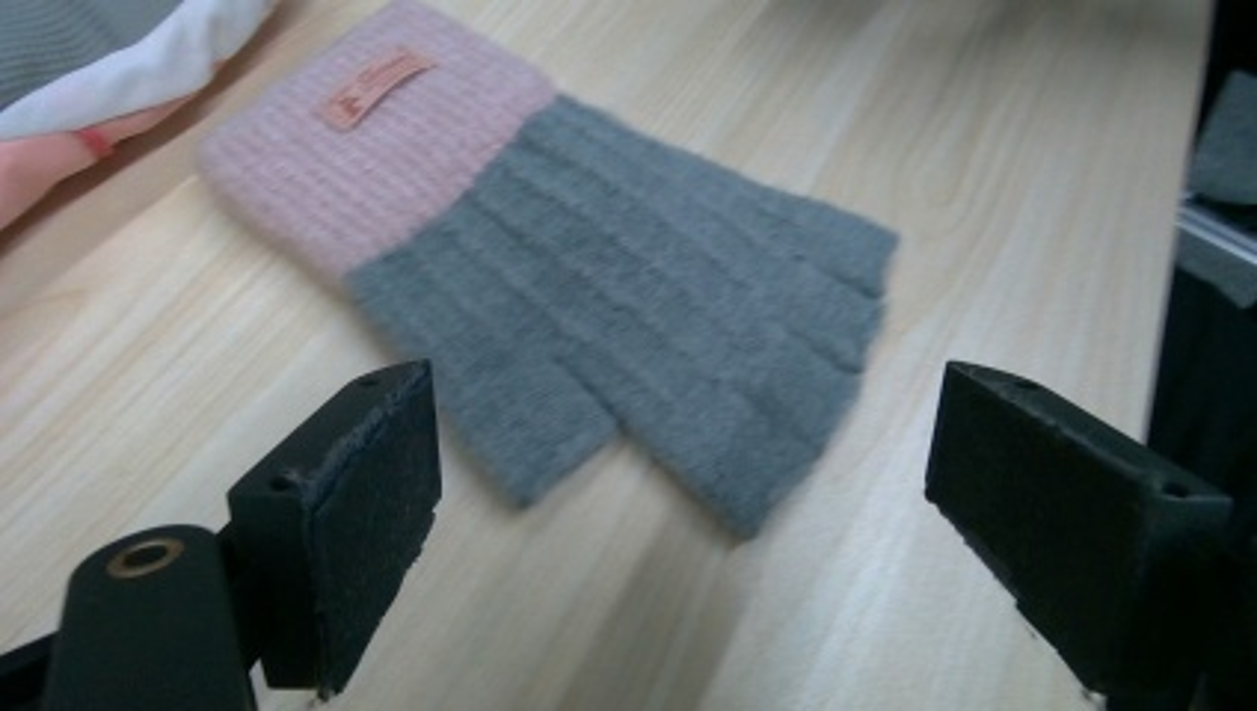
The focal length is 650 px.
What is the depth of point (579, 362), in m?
0.149
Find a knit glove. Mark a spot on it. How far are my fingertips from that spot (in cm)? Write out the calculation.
Where the fingertips would meet: at (683, 398), depth ≈ 11.4 cm
Knit glove: at (627, 291), depth ≈ 15.7 cm
Forward = object depth − fingertip depth = 15.7 − 11.4 = 4.3 cm
Right of the fingertips ≈ -1.0 cm
Down from the fingertips ≈ -2.3 cm
Straight-line distance = √(forward² + right² + down²) = √(4.3² + (-1.0)² + (-2.3)²) = 5.0 cm
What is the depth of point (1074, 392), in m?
0.168
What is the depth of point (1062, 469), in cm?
6.7
